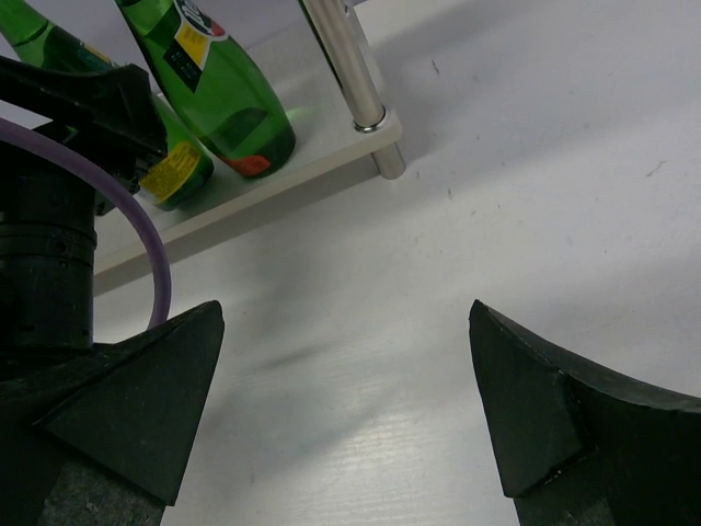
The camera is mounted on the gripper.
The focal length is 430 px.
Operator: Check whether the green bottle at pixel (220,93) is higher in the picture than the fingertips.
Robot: yes
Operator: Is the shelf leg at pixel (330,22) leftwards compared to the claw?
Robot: yes
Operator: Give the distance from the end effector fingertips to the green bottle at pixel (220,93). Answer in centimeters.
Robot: 20.3 centimeters
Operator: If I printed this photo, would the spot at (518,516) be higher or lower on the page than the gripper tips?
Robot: lower
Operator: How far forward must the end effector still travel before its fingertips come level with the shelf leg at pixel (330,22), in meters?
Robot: 0.194 meters
